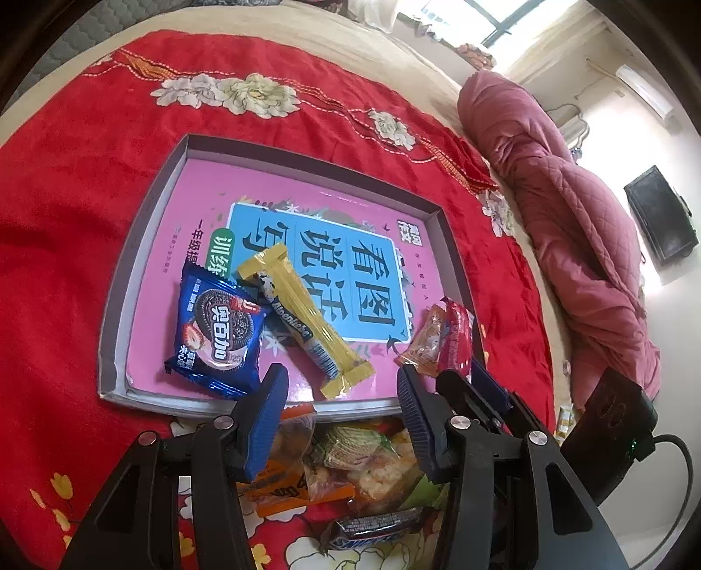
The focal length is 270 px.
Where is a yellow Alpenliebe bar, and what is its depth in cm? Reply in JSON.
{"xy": [307, 316], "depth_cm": 17.3}
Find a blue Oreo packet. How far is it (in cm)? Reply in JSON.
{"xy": [215, 338], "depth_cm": 14.1}
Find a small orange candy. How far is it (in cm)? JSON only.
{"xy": [427, 342], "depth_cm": 21.4}
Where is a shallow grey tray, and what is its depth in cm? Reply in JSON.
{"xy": [132, 281], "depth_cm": 13.9}
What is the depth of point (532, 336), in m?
0.367
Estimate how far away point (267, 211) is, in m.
0.222
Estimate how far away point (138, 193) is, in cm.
16.2
